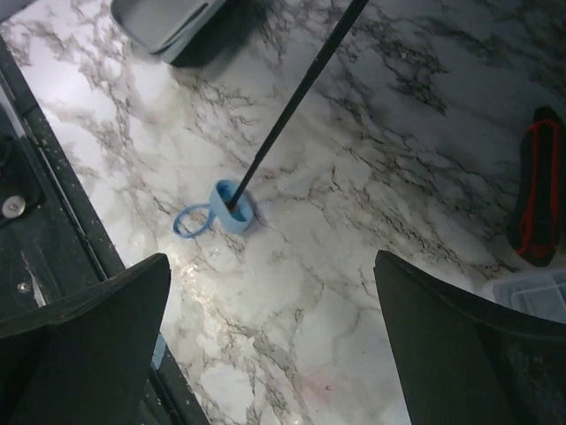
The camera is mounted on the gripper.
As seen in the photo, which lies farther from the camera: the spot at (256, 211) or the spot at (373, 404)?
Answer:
Of the spot at (256, 211) and the spot at (373, 404), the camera is farther from the spot at (256, 211).
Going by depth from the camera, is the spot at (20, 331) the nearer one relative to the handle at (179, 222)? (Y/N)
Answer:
Y
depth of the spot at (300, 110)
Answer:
The z-distance from the camera to the spot at (300, 110) is 40.4 centimeters.
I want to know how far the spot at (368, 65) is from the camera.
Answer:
In this image, the depth of the spot at (368, 65) is roughly 41.0 centimeters.
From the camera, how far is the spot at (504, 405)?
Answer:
Looking through the camera, the spot at (504, 405) is about 6.4 centimeters away.
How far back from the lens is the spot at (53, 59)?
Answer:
Seen from the camera, the spot at (53, 59) lies at a depth of 49.4 centimeters.
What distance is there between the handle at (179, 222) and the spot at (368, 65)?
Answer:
Between the handle at (179, 222) and the spot at (368, 65), the distance is 28.5 centimeters.
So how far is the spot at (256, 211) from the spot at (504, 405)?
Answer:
distance from the spot at (256, 211) to the spot at (504, 405) is roughly 32.0 centimeters
